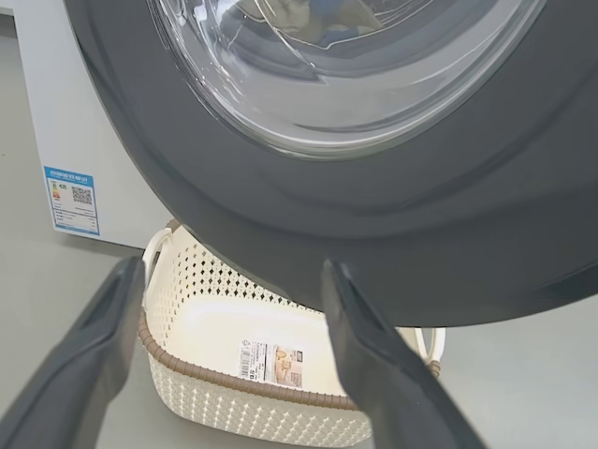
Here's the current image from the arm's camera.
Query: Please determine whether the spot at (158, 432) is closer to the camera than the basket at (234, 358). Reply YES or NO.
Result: YES
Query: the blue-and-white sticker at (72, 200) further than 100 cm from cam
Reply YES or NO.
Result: NO
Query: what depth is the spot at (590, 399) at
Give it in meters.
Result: 0.639 m
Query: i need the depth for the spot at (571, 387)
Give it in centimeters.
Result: 64.7 cm
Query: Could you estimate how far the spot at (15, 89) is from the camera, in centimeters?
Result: 90.1 cm
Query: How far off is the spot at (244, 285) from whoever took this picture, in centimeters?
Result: 59.9 cm
